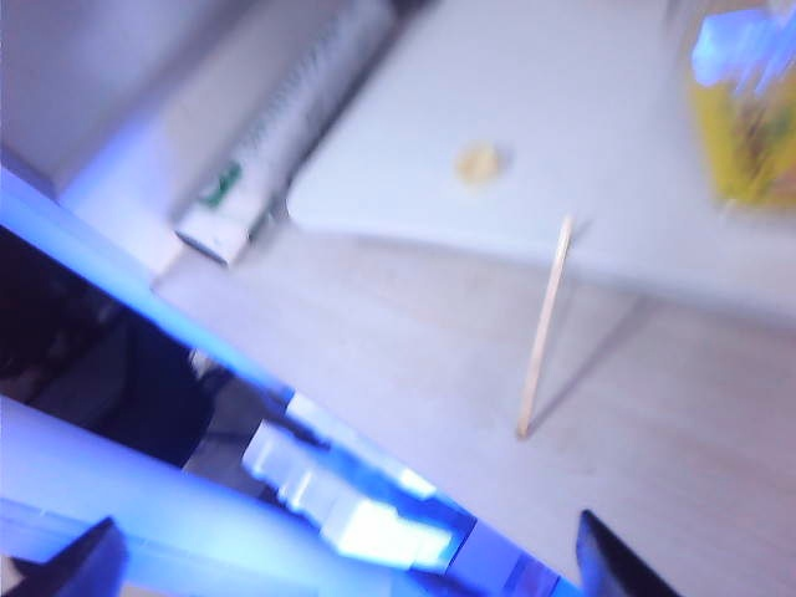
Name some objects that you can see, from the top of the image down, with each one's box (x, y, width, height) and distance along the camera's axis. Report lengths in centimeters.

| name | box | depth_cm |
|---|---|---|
| white cutting board | [287, 0, 509, 316] | 39.8 |
| small beige round piece | [456, 143, 46, 42] | 40.8 |
| thin wooden stick | [516, 215, 57, 223] | 36.6 |

